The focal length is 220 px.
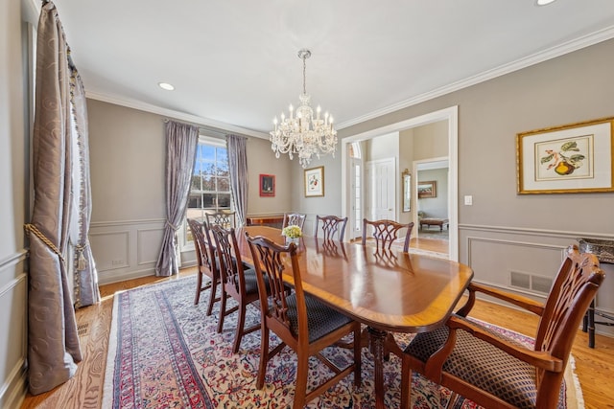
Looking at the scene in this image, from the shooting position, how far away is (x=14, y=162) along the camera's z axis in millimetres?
1338

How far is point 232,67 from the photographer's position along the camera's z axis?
2.44 m

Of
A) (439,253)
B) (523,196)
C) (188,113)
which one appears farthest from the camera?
(439,253)

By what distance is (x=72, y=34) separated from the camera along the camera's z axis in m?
1.97

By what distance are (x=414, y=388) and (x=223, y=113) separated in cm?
407

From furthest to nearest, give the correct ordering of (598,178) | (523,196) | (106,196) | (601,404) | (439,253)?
1. (439,253)
2. (106,196)
3. (523,196)
4. (598,178)
5. (601,404)

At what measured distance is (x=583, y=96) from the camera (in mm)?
2053

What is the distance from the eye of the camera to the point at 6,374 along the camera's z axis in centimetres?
122

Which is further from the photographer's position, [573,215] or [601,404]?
[573,215]

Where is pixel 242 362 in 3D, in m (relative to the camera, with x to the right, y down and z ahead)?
(-0.48, 1.18, 1.66)

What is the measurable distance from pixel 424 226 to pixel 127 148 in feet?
30.1

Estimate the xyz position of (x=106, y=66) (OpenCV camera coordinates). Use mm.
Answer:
(-2192, -1507, 2441)

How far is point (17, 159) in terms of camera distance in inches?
53.9

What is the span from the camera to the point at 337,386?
1.44m

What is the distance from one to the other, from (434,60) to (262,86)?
1.96 metres

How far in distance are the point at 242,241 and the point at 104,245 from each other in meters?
2.28

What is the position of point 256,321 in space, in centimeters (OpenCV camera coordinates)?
(-50, 115, 221)

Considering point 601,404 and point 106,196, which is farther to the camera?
point 106,196

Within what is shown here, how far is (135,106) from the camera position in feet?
10.8

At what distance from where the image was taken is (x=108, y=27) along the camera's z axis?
6.17 feet

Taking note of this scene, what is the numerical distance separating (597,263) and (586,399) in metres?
1.24

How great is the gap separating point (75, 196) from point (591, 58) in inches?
207
